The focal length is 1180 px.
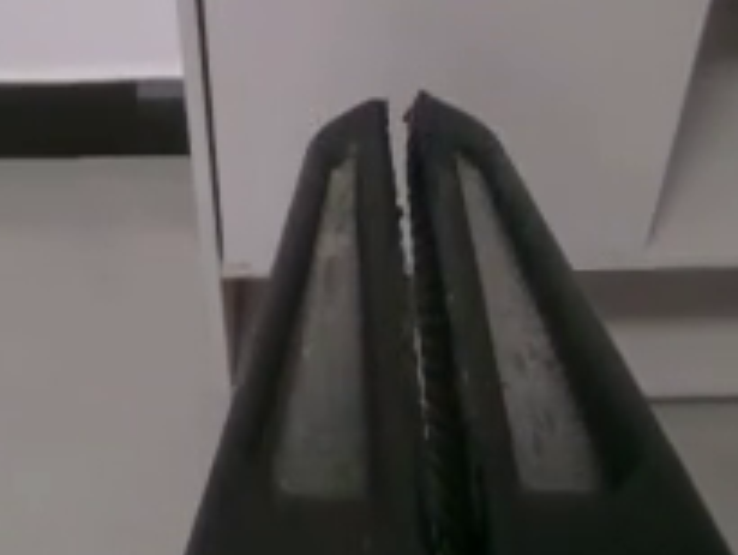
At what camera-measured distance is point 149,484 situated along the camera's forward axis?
0.63m

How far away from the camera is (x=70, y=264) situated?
71.5 centimetres

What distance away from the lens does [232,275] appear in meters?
0.57

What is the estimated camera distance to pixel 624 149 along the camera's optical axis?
0.54 meters

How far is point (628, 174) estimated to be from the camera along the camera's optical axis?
551mm

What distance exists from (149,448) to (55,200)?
7.56 inches

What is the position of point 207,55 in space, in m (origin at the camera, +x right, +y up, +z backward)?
(-0.068, 0.092, -0.477)

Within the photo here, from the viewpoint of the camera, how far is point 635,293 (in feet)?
2.23

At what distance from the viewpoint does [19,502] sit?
2.030 ft

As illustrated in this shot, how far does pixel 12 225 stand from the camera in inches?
28.73

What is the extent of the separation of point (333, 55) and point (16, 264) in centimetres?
31.9

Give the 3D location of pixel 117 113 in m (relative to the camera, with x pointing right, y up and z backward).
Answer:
(-0.166, 0.107, -0.747)

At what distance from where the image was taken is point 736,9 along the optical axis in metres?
0.71

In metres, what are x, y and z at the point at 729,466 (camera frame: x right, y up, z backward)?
(0.196, -0.103, -0.668)

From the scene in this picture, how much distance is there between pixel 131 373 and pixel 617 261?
0.28m

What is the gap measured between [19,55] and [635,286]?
399 millimetres
